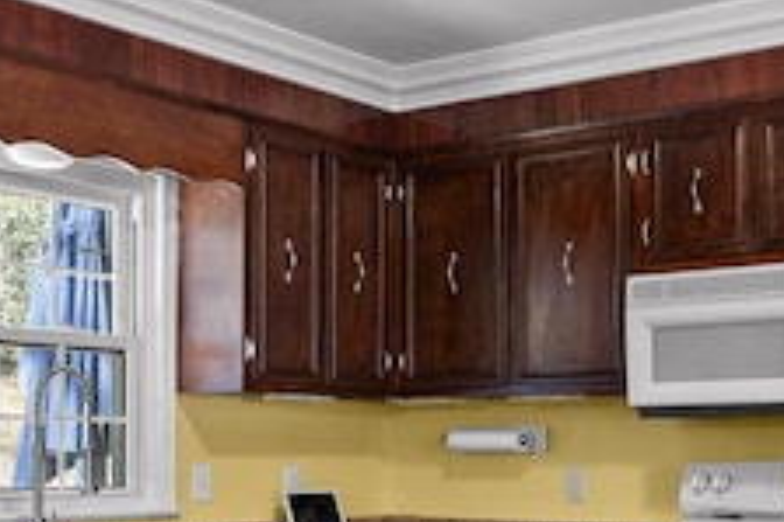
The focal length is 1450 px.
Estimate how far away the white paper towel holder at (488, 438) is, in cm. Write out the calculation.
Edge pixels: (443, 442), (547, 438)
Physical size ≈ 34.9 cm
Size in pixels = √((547 − 443)² + (442 − 438)²) = 104 px
Distance = focal length × physical size ÷ size in pixels = 1450 × 34.9 ÷ 104 = 486.6 cm
